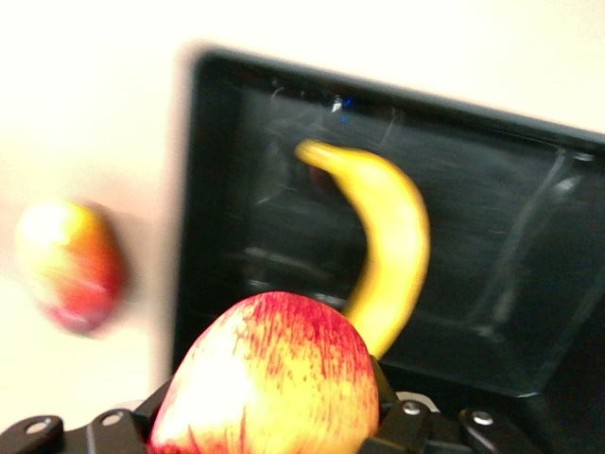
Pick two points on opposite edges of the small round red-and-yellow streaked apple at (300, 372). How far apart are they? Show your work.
Physical span ≈ 5.8 cm
Edges: (177, 372), (371, 372)
Span in the image = 371 − 177 = 194 px
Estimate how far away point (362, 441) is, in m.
0.090
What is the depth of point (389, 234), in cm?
25.8
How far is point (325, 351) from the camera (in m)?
0.103
